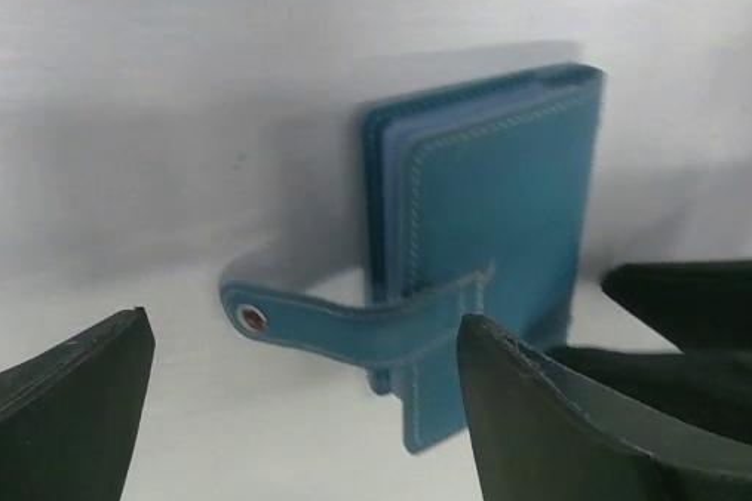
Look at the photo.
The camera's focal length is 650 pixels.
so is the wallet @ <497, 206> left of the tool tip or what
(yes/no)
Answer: No
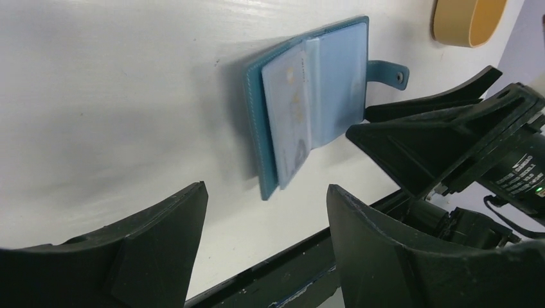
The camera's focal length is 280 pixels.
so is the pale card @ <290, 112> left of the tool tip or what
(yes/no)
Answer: No
